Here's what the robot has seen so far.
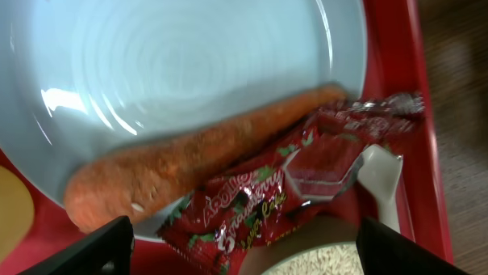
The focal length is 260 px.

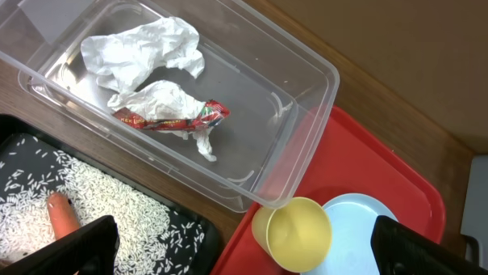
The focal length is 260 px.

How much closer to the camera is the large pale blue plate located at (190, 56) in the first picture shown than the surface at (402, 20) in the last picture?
22.0 cm
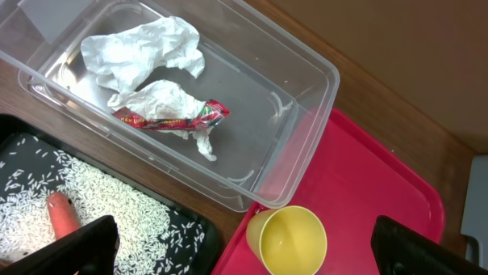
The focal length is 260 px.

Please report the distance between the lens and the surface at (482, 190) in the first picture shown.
18.0 cm
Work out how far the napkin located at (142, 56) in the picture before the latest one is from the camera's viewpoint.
30.0 cm
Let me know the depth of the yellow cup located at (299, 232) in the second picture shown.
31.5 cm
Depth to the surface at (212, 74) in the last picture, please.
37.2 cm
